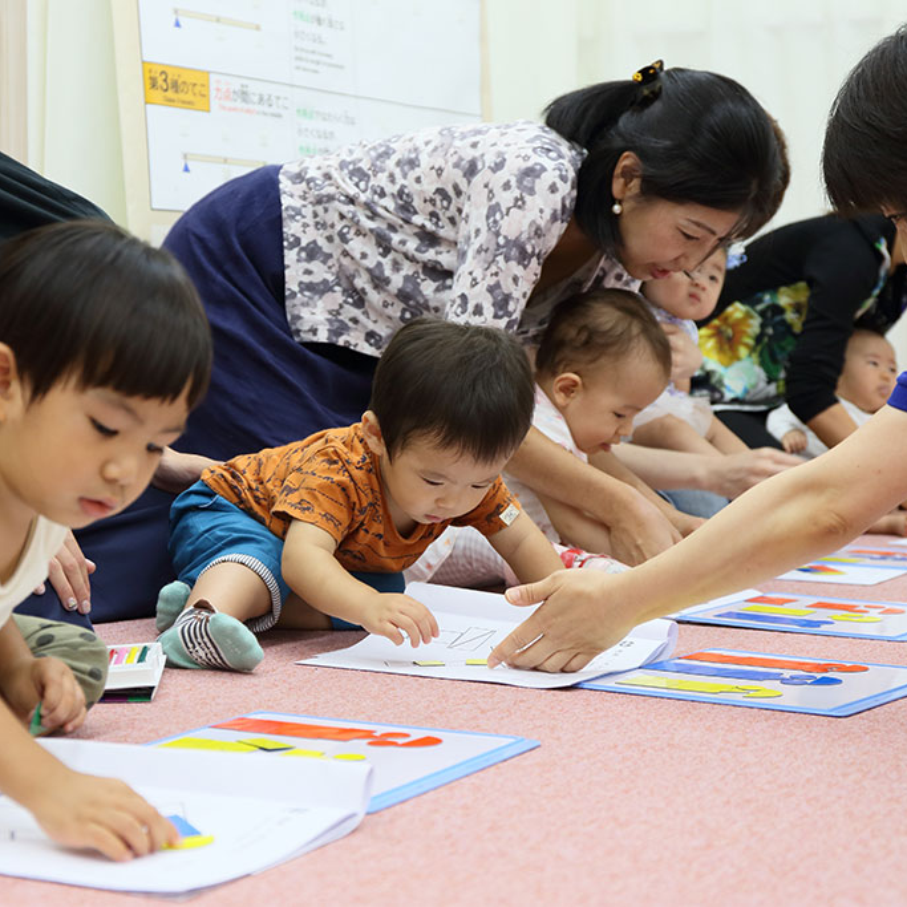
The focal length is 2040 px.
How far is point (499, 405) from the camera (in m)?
1.881
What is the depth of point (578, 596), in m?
1.693
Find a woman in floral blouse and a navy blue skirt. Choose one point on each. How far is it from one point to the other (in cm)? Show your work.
Woman in floral blouse: at (465, 254), depth: about 221.4 cm
Navy blue skirt: at (241, 381), depth: about 230.7 cm
Offset across the image: about 28.4 cm
Depth offset = 230.7 - 221.4 = 9.3 cm
Distance = sqrt(offset across the image^2 + depth offset^2) = sqrt(28.4^2 + 9.3^2) = 29.9 cm
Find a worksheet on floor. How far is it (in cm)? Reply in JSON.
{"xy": [173, 785], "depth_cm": 141.4}
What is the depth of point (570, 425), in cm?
242.0
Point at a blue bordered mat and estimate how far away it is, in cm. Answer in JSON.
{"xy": [373, 746], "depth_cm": 151.9}
